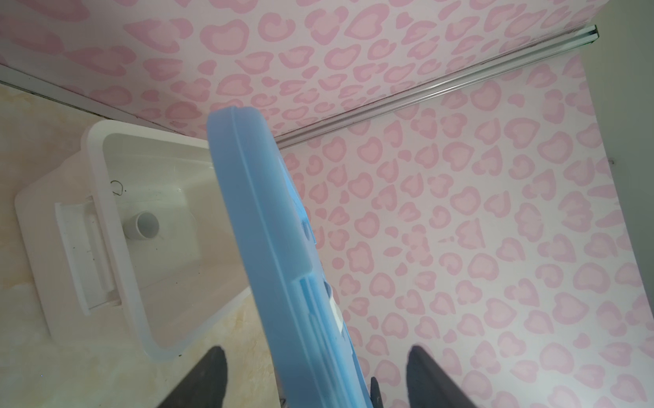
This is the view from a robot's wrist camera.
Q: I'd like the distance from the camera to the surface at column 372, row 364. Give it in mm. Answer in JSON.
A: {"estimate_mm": 763}
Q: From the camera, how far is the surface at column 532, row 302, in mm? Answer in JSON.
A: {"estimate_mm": 688}
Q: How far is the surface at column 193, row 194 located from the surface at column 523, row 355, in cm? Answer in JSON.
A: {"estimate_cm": 87.8}
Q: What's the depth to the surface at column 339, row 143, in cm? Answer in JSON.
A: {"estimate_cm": 79.7}
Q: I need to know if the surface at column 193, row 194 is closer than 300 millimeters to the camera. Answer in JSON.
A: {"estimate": false}
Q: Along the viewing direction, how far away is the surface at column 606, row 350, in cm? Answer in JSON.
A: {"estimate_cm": 65.3}
